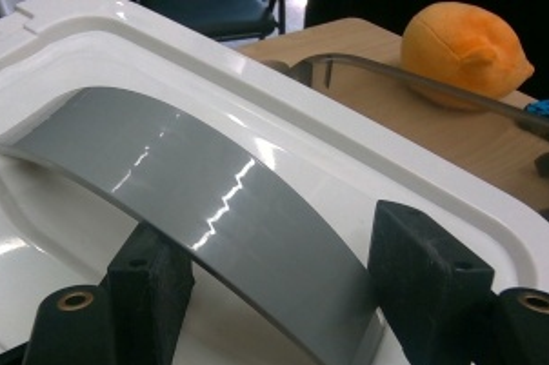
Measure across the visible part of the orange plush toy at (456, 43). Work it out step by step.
True size ≈ 15.0 cm
Edge pixels: (407, 27), (533, 69)
Size in pixels = sqrt((533 - 407)^2 + (69 - 27)^2) = 133 px
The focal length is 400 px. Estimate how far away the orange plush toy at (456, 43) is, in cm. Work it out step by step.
Depth = focal length * true size / size in pixels = 400 * 15.0 / 133 = 45.1 cm
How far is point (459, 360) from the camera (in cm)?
8.0
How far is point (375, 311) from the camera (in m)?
0.108
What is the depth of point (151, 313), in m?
0.073
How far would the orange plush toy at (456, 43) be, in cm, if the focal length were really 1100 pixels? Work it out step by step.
Depth = focal length * true size / size in pixels = 1100 * 15.0 / 133 = 124.1 cm
